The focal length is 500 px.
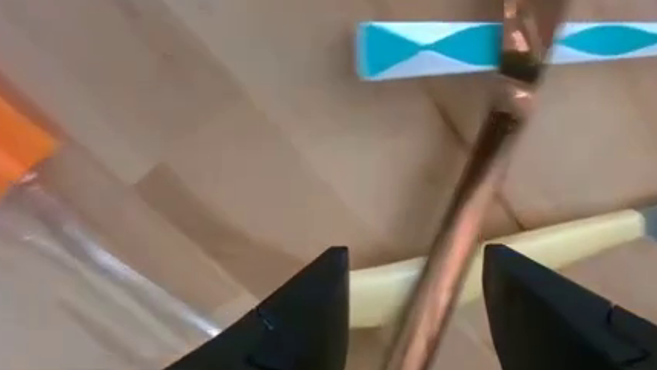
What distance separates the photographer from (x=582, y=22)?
0.430 ft

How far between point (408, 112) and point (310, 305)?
79 millimetres

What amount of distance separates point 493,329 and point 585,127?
7.9 cm

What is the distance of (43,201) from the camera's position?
146mm

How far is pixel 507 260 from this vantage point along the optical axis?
0.094m

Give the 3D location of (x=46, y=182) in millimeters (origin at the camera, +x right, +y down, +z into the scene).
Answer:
(-77, -1, 144)

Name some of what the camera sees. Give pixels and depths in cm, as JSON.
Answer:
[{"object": "copper-coloured utensil handle", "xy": [466, 234], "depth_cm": 14.7}, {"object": "cream-handled knife", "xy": [564, 245], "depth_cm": 15.4}]

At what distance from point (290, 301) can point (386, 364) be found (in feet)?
0.322

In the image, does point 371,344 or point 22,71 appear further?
point 371,344

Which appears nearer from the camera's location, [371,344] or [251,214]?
[251,214]

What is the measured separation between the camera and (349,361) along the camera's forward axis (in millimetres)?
177

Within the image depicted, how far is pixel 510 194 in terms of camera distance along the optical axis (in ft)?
0.500

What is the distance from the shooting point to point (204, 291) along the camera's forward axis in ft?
0.530

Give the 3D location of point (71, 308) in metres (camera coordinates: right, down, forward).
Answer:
(-0.079, 0.038, 0.161)

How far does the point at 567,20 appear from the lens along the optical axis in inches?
5.15

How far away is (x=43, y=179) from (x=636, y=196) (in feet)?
0.588

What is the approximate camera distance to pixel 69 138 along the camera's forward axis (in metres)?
0.139

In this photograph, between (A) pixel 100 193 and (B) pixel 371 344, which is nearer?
(A) pixel 100 193
